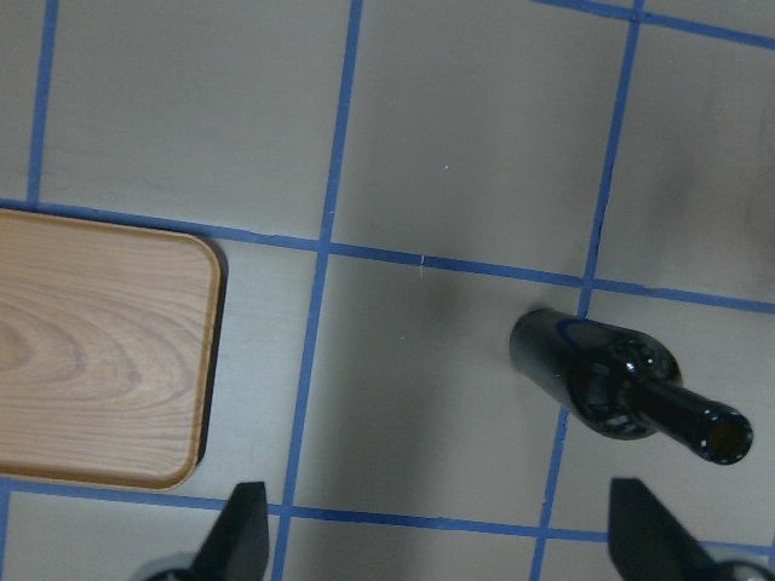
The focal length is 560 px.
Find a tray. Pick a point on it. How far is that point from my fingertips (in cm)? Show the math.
Where the fingertips would meet: pixel (434, 493), depth ≈ 16.0 cm
Tray: pixel (112, 308), depth ≈ 47.5 cm
Ahead = object depth - fingertip depth = 47.5 - 16.0 = 31.5 cm
Right of the fingertips ≈ -25.0 cm
Down from the fingertips ≈ -4.3 cm
Total distance = √(ahead² + right² + down²) = √(31.5² + (-25.0)² + (-4.3)²) = 40.4 cm
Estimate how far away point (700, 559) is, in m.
0.11
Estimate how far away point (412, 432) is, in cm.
51.2
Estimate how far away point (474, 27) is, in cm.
48.3
